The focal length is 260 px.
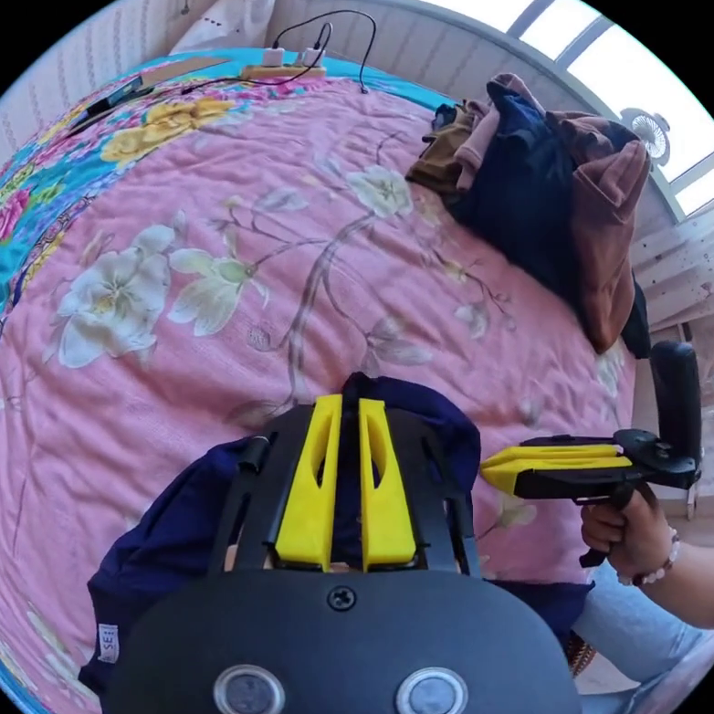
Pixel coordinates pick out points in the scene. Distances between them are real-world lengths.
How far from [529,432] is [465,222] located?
0.25 meters

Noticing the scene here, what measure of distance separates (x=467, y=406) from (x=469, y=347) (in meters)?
0.06

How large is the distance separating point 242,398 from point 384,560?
5.39 inches

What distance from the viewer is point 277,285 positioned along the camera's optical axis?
189mm

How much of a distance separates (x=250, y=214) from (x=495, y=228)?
10.88 inches

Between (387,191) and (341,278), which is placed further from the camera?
(387,191)

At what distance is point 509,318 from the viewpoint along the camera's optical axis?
0.853 ft

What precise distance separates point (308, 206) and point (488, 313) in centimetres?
20.9

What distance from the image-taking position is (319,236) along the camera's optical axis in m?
0.22

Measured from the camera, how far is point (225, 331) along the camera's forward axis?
16.6 centimetres

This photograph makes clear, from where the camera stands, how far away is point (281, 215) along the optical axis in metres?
0.21

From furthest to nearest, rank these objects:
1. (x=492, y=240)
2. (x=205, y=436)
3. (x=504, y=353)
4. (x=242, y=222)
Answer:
1. (x=492, y=240)
2. (x=504, y=353)
3. (x=242, y=222)
4. (x=205, y=436)

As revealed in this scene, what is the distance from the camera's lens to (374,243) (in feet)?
0.77

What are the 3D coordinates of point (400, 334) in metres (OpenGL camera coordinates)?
(0.036, 0.019, -0.213)

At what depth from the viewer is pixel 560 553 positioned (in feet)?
0.60

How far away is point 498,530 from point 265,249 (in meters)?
0.32

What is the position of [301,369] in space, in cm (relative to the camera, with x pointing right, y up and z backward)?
(-3.8, -0.8, -17.6)

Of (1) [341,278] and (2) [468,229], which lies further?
(2) [468,229]

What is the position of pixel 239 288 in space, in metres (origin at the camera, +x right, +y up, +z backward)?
(-0.087, 0.054, -0.179)

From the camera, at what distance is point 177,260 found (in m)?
0.17

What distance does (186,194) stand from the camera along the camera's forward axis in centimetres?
20.0

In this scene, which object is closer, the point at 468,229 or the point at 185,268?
the point at 185,268

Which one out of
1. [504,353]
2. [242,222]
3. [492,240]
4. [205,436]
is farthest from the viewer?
[492,240]
